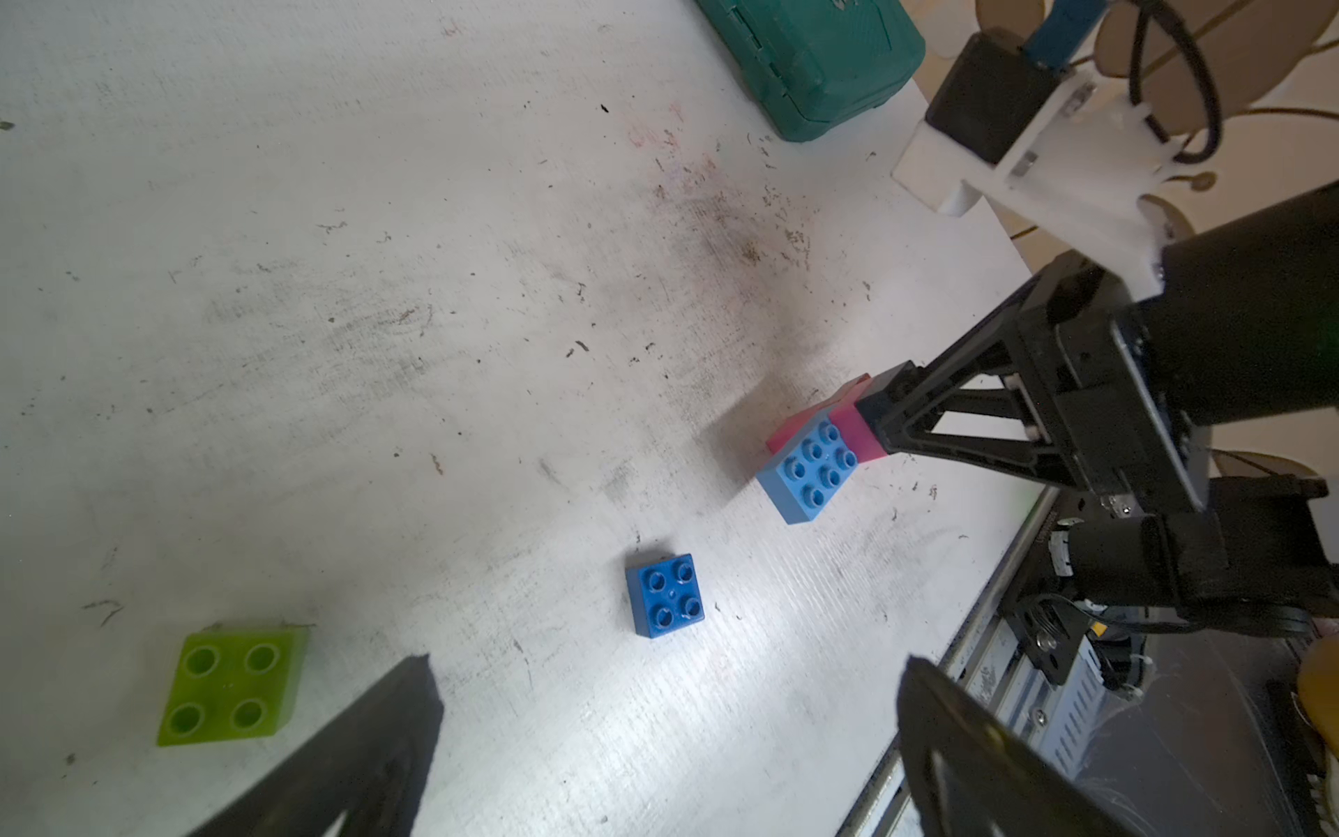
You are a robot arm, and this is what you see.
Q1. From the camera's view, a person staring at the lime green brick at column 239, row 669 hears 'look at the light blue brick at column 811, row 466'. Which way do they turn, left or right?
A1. Right

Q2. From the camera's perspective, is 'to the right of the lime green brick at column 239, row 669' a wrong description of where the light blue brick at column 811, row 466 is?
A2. No

